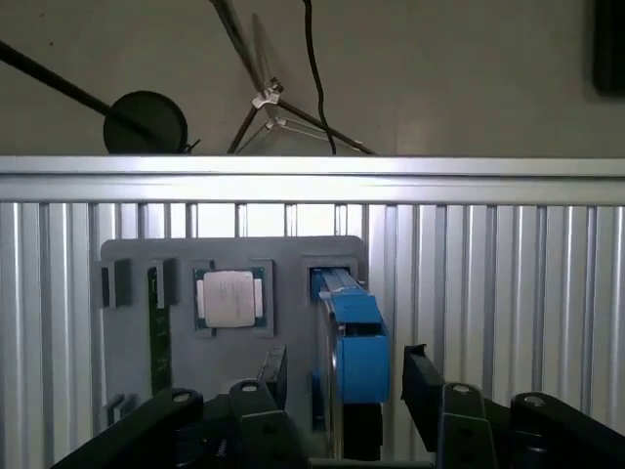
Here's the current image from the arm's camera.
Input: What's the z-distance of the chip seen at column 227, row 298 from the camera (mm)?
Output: 286mm.
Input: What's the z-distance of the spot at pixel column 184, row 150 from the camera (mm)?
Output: 1089mm.
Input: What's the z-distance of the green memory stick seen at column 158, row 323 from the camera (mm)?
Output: 285mm.
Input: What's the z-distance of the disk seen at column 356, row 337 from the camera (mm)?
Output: 149mm.
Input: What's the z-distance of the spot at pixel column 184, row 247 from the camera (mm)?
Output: 294mm.
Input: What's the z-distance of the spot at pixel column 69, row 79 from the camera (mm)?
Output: 1105mm.
